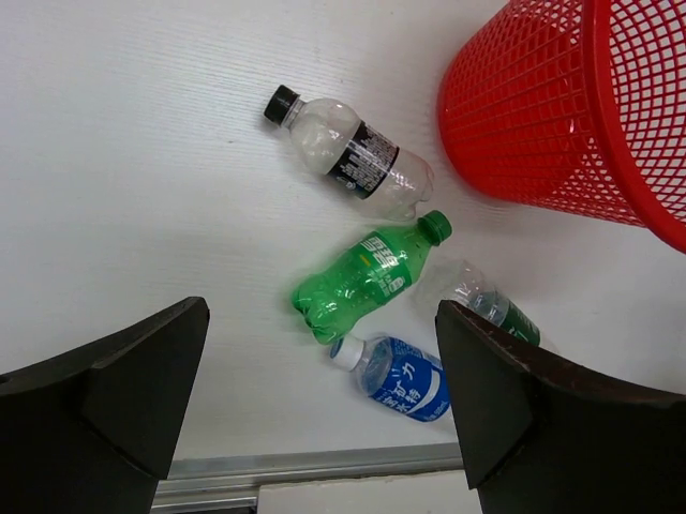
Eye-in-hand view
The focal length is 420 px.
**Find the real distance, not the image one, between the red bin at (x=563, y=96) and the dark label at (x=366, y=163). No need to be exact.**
145 millimetres

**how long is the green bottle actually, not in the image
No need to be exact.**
161 millimetres

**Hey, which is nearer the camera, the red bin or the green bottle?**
The red bin

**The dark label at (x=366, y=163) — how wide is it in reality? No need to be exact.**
39 millimetres

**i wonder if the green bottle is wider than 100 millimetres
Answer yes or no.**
No

